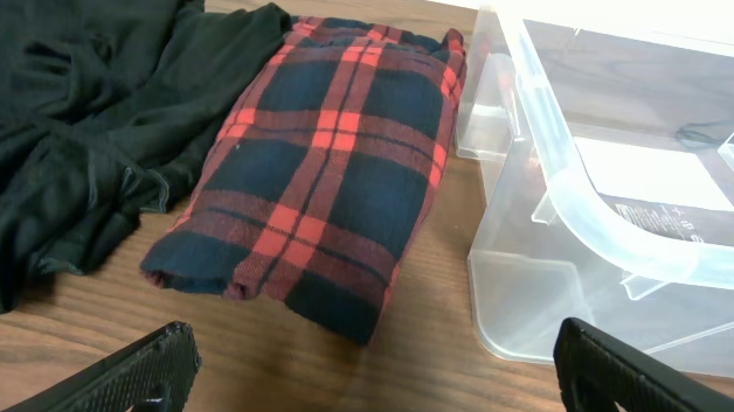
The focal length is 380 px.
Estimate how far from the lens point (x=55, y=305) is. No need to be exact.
Around 0.20 m
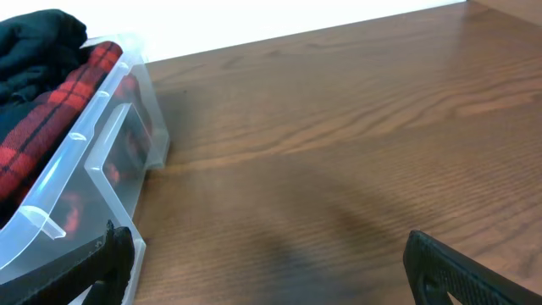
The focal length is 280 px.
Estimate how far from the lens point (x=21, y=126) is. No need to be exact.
Around 0.19 m
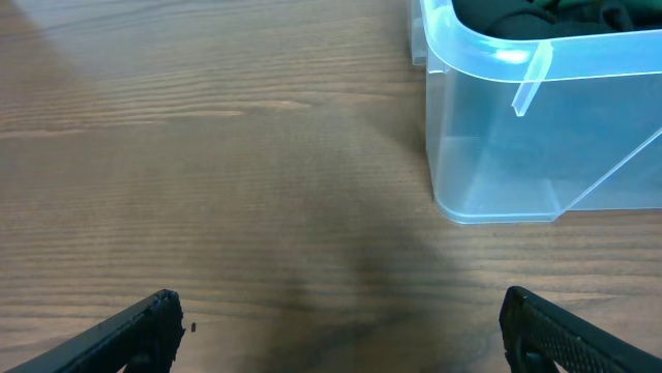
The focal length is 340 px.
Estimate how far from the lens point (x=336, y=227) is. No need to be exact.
Around 0.23 m
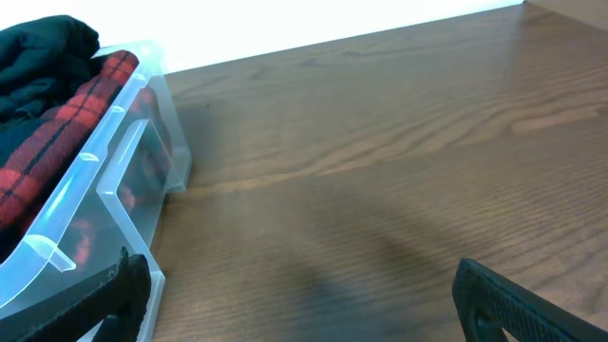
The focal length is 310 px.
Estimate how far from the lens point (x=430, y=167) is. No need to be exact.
Around 0.32 m
